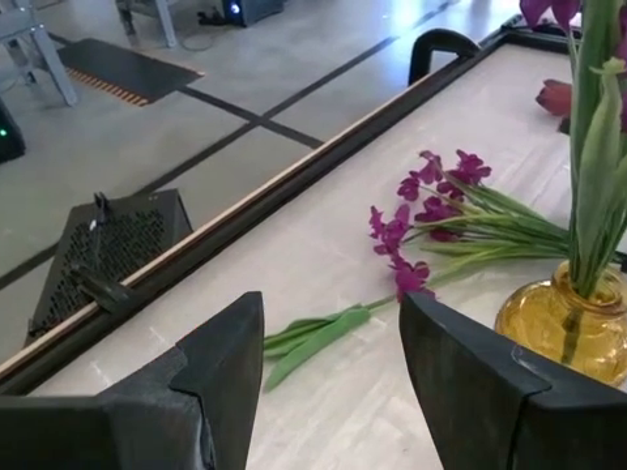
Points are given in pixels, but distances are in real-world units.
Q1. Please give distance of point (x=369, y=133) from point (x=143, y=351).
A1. 0.358 metres

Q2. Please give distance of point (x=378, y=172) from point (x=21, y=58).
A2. 2.982 metres

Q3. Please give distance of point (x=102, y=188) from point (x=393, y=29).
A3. 2.194 metres

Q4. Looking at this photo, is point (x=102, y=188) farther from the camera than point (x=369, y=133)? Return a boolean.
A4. true

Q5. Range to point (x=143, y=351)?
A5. 0.338 metres

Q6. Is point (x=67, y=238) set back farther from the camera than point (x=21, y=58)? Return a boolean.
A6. false

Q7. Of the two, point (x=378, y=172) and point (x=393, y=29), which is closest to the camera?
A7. point (x=378, y=172)

